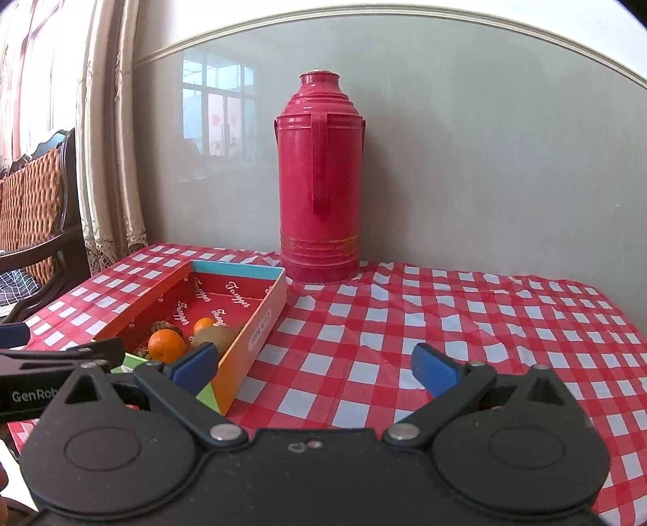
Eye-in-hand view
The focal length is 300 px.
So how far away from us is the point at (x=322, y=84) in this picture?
About 41.2 cm.
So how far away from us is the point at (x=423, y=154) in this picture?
About 51.4 cm.
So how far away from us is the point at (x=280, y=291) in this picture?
About 40.9 cm.
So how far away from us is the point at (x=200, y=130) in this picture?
About 61.9 cm.
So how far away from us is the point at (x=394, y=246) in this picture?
About 59.7 cm.
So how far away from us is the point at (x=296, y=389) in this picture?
About 29.3 cm.
